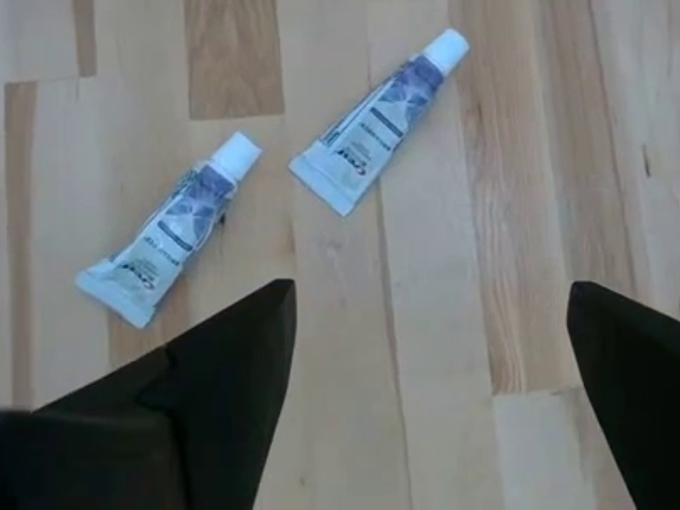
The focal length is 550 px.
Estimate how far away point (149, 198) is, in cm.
26.3
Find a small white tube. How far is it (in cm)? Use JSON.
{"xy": [129, 281], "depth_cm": 24.5}
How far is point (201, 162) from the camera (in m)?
0.249
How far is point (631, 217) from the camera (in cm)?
27.8
